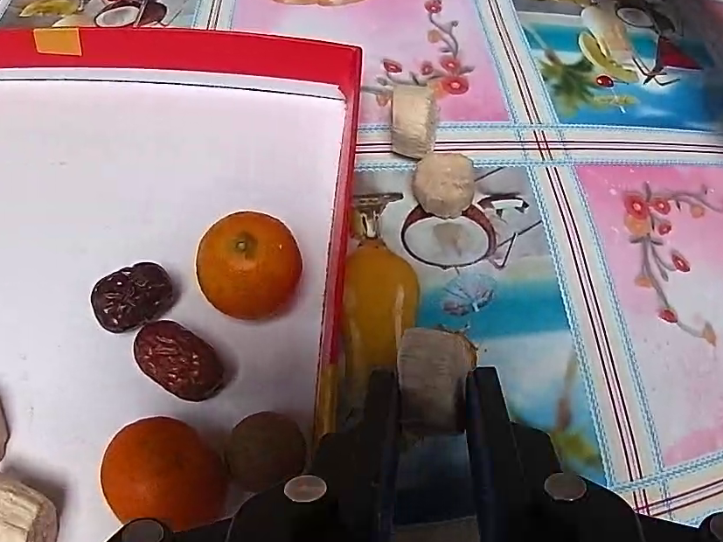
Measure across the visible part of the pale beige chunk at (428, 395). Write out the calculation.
Actual span ~ 2.6 cm
Opposite edges: (420, 436), (443, 330)
Apparent span = sqrt((443 - 420)**2 + (436 - 330)**2) = 108 px
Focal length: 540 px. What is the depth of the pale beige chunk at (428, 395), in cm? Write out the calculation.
Depth = focal length * actual span / apparent span = 540 * 2.6 / 108 = 13.0 cm
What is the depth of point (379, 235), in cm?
19.0
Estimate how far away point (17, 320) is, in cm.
14.3
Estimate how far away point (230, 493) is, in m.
0.128
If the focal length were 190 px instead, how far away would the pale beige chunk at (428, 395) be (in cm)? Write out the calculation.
Depth = focal length * actual span / apparent span = 190 * 2.6 / 108 = 4.6 cm
